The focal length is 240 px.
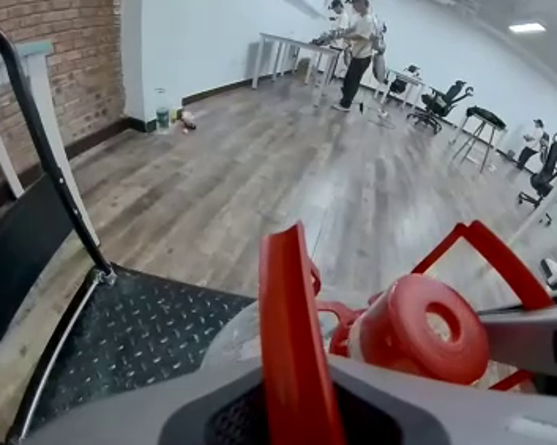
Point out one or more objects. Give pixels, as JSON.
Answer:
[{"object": "cap", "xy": [418, 327]}]

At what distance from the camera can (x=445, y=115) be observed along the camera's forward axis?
357.7 cm

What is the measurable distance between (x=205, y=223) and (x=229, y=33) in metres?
2.326

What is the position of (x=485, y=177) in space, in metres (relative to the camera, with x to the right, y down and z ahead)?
(2.854, -0.667, 2.620)

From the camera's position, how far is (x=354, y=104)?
11.619ft

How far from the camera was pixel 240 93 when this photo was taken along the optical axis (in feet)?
8.677

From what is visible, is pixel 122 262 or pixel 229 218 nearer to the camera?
pixel 122 262

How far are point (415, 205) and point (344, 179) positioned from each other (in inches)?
21.67

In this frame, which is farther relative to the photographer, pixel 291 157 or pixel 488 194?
pixel 488 194

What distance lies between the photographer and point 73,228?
42.0 cm

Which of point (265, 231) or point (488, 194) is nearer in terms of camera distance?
point (265, 231)

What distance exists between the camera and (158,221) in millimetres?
978

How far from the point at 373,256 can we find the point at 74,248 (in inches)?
51.49

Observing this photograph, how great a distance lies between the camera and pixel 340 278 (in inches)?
37.20

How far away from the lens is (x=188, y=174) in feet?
4.162

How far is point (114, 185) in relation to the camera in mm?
1087

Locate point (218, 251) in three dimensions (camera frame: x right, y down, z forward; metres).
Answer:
(-0.240, 0.116, 0.930)

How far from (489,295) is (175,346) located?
1.502 meters
